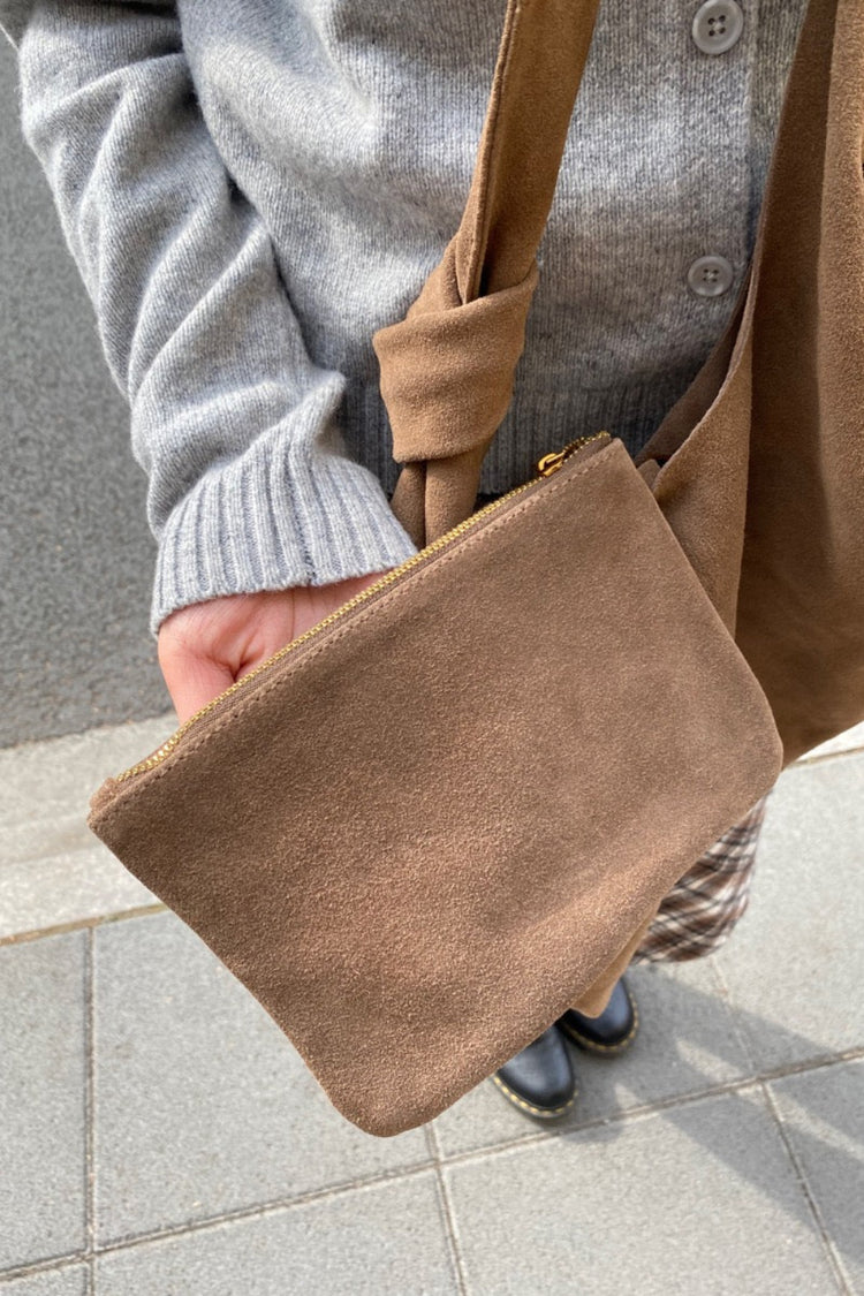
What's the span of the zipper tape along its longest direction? 21.4 centimetres.
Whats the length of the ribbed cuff 8.9 centimetres.
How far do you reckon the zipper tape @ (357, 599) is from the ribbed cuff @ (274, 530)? 4.8 centimetres.
